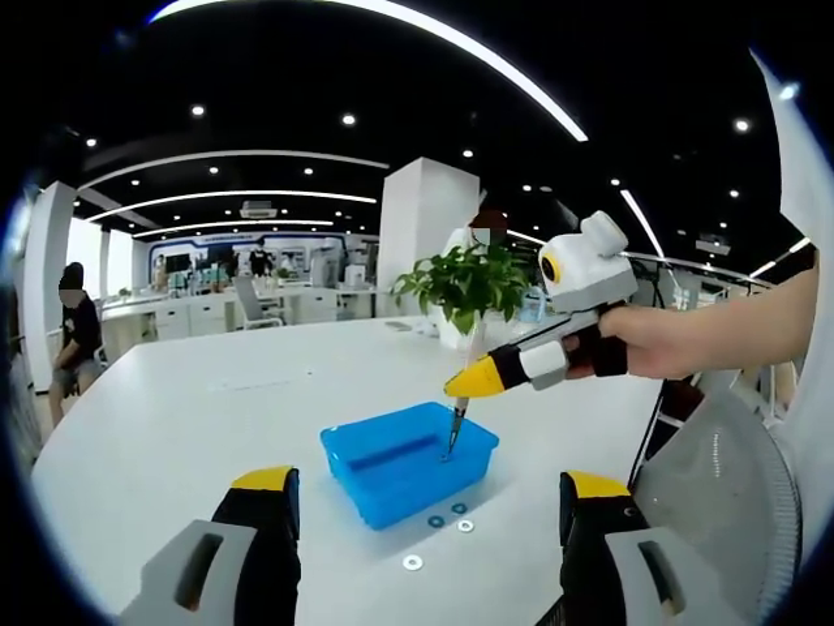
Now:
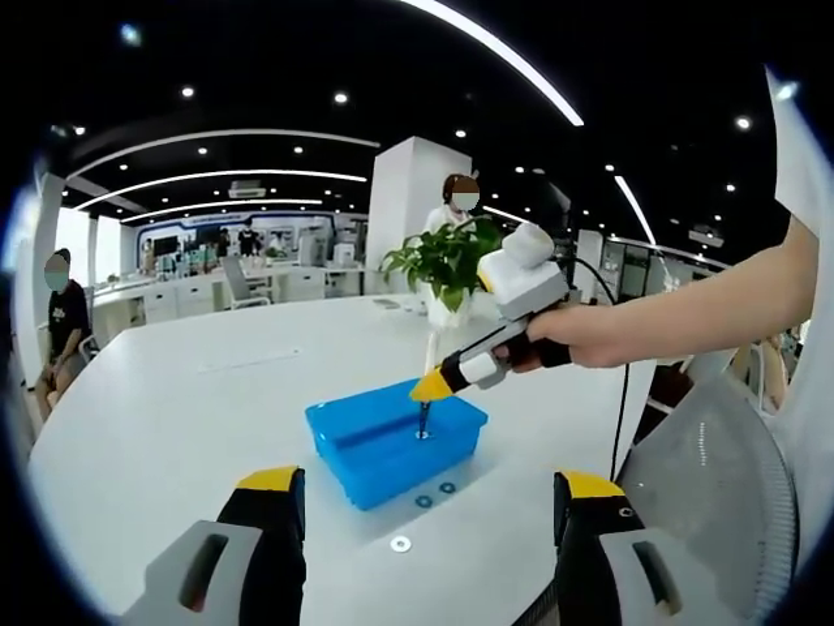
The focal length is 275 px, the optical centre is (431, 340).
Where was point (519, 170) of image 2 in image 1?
[526, 188]
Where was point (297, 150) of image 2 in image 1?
[307, 171]
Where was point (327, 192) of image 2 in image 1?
[338, 213]
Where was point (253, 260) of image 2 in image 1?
[265, 280]
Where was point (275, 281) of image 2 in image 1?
[287, 301]
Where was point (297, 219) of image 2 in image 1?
[308, 240]
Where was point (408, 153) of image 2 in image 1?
[417, 174]
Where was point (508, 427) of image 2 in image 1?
[520, 449]
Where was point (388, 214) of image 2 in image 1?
[399, 236]
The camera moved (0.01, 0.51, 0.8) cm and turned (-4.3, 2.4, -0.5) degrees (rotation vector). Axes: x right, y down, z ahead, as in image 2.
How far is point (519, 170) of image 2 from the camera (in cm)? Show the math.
In image 1: (526, 188)
Lens distortion: too large to triangulate
Depth ≈ 338.2 cm
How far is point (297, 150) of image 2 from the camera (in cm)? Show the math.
In image 1: (307, 171)
Lens distortion: too large to triangulate
Depth ≈ 287.8 cm
